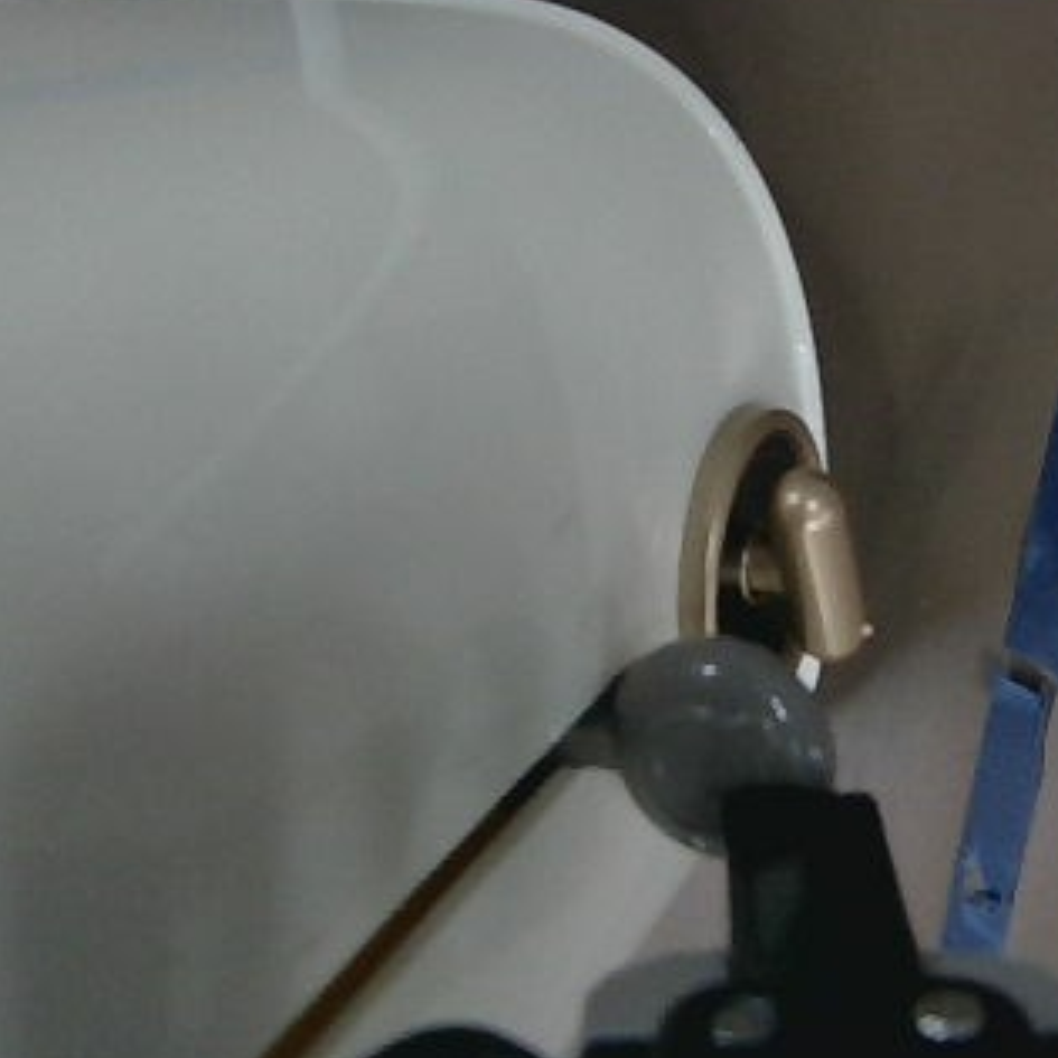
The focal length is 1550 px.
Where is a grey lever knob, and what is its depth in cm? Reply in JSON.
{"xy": [817, 555], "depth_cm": 18.7}
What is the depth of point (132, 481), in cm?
12.3
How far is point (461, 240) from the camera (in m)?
0.160
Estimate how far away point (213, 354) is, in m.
0.133
